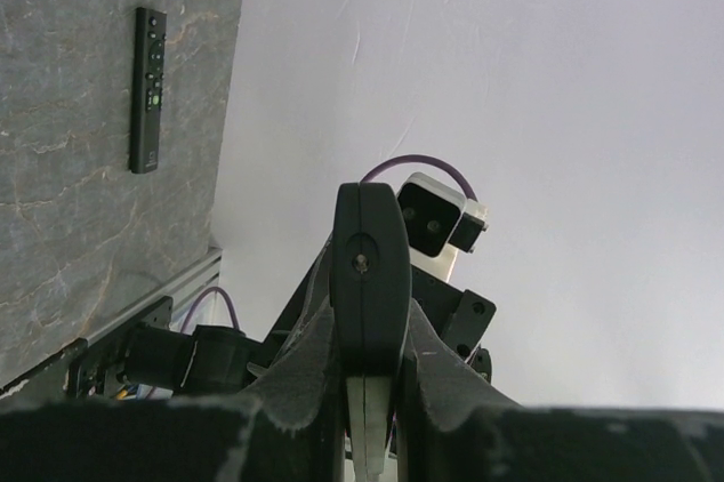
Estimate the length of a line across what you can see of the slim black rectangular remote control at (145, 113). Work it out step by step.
Real size ≈ 15.1 cm
Endpoints: (143, 173), (151, 10)
Apparent size = √((151 - 143)² + (173 - 10)²) = 163 px
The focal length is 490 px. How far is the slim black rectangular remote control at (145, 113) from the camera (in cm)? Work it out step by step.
Distance from the camera = focal length × real size / apparent size = 490 × 15.1 / 163 = 45.4 cm
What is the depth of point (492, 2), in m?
0.731
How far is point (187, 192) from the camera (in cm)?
64.1
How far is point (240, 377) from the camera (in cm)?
51.3
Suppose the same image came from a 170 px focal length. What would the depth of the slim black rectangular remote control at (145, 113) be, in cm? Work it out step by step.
Distance from the camera = focal length × real size / apparent size = 170 × 15.1 / 163 = 15.7 cm
